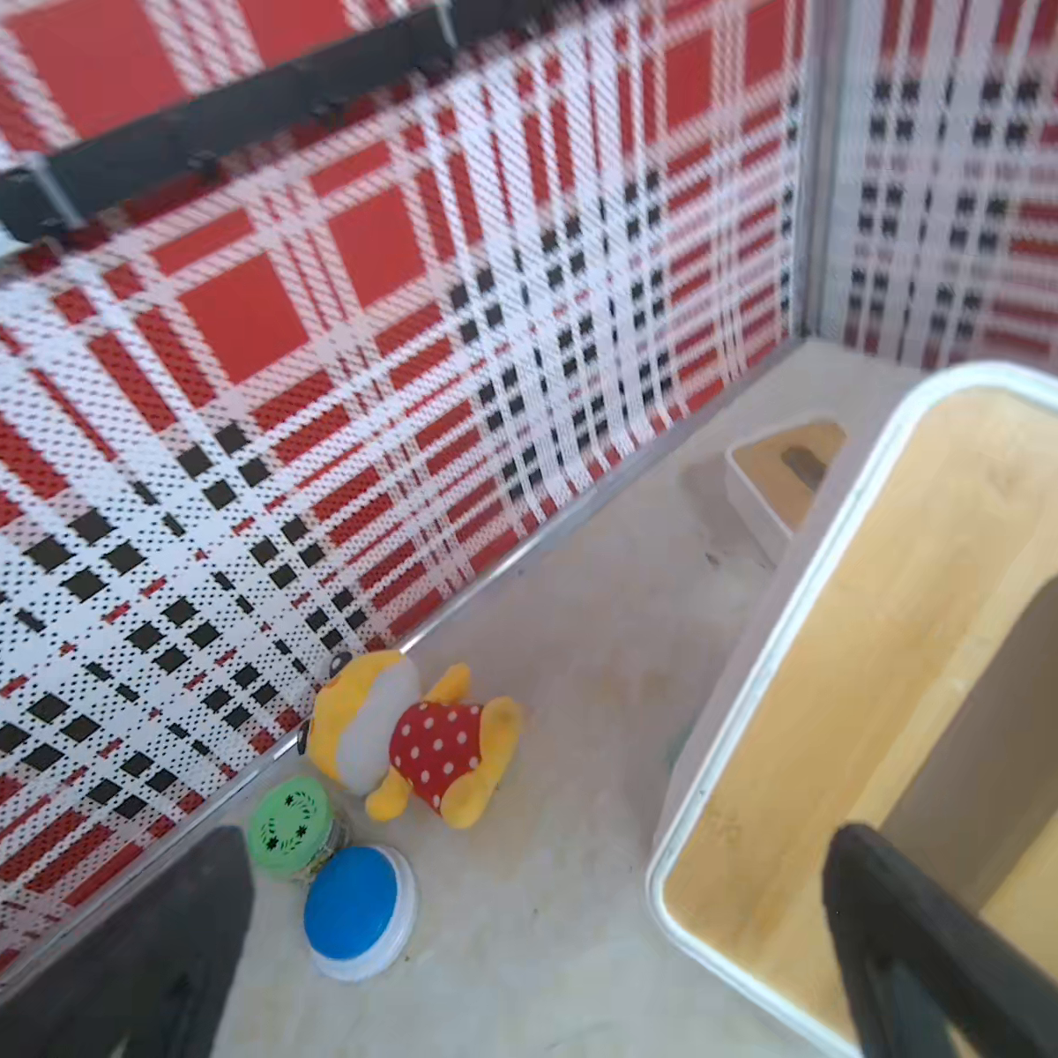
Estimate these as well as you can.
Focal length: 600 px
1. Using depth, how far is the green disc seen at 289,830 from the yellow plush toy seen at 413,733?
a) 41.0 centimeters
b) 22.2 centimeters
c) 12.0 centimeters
c
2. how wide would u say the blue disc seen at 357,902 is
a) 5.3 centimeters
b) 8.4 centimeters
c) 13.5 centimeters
b
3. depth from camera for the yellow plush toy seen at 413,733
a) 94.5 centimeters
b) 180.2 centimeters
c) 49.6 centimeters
c
